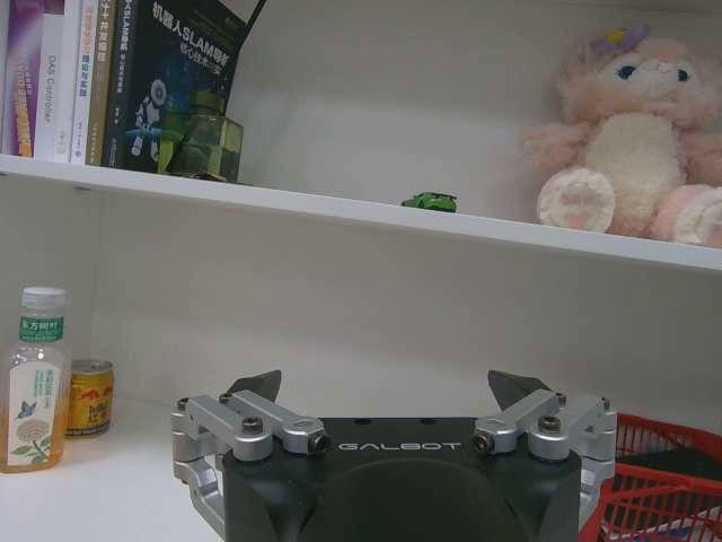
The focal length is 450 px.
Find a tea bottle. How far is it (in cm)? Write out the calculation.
Pixel: (33, 378)
Edges: (27, 471), (48, 286)
Apparent size = sqrt((48 - 27)**2 + (471 - 286)**2) = 186 px
Physical size ~ 20.5 cm
Distance = focal length * physical size / apparent size = 450 * 20.5 / 186 = 49.6 cm
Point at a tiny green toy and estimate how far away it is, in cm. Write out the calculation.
Pixel: (430, 203)
Edges: (410, 198), (457, 204)
Apparent size = sqrt((457 - 410)**2 + (204 - 198)**2) = 47 px
Physical size ~ 5.1 cm
Distance = focal length * physical size / apparent size = 450 * 5.1 / 47 = 48.8 cm
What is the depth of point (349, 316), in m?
0.664
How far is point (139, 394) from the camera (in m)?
0.712
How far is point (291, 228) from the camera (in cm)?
66.6
